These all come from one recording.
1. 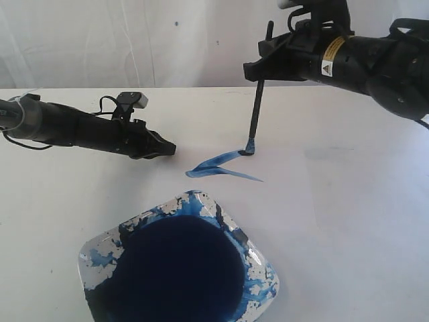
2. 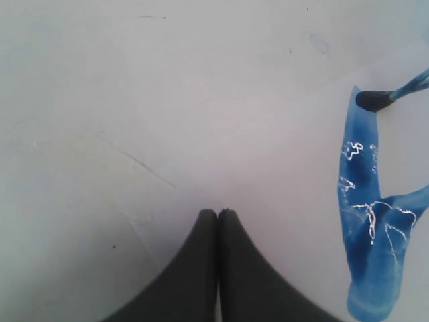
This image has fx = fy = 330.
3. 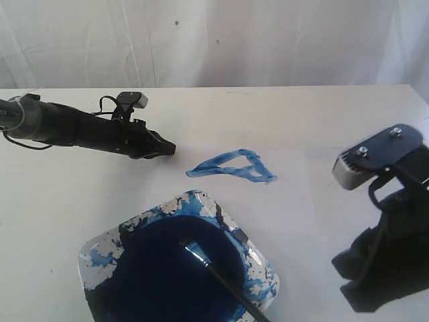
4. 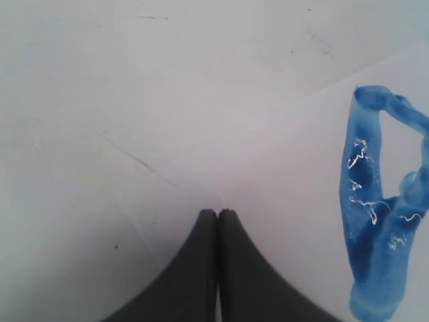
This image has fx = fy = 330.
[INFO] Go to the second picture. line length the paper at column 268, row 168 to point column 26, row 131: 10 cm.
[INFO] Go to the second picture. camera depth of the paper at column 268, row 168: 16 cm.
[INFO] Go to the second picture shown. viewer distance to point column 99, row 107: 14 cm.
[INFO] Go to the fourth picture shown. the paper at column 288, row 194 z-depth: 15 cm.
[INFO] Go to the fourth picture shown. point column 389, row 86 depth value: 22 cm.
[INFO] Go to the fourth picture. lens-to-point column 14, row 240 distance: 11 cm.
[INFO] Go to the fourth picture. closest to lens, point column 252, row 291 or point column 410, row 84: Point column 252, row 291.
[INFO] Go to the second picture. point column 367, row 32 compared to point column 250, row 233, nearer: Point column 250, row 233.
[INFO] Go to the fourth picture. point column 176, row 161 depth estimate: 14 cm.
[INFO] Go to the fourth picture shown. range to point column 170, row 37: 17 cm.
